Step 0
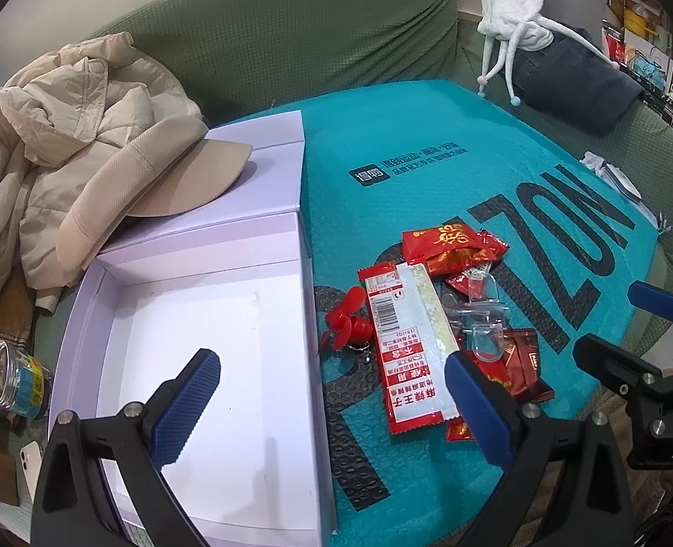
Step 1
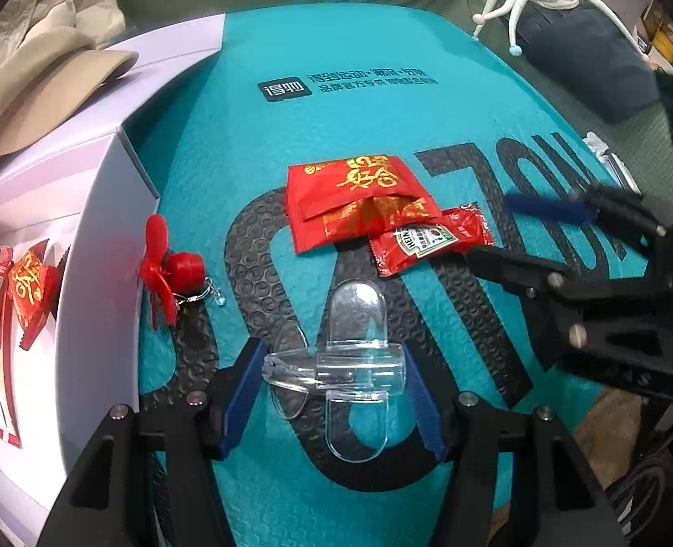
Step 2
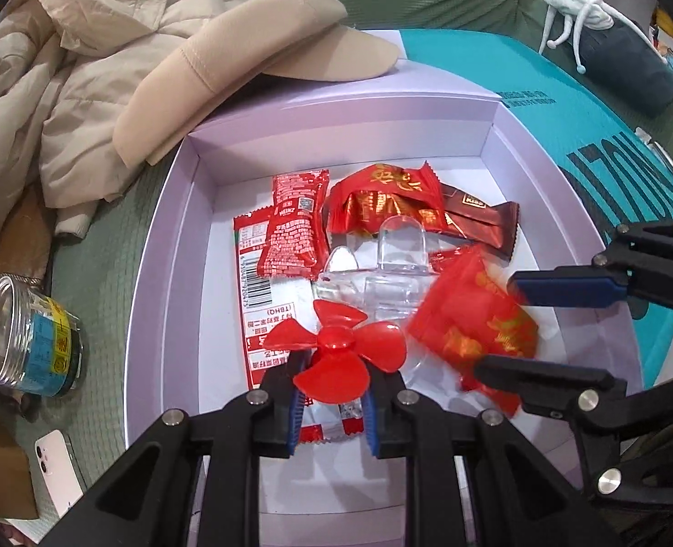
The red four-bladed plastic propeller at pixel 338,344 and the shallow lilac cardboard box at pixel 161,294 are 8.9 cm apart.
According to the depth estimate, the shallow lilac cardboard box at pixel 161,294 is 11.7 cm from the camera.
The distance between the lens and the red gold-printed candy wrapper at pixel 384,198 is 14.8 cm.
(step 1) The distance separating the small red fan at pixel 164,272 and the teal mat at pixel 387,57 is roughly 31.5 cm.
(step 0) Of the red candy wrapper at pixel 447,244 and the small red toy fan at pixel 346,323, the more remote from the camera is the red candy wrapper.
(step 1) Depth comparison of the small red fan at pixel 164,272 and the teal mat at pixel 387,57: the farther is the teal mat.
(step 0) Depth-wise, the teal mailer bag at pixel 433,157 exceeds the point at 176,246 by 12.8 cm.
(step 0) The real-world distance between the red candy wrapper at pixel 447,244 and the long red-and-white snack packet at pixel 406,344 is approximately 9.9 cm.
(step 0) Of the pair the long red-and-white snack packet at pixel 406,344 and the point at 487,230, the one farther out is the point at 487,230.
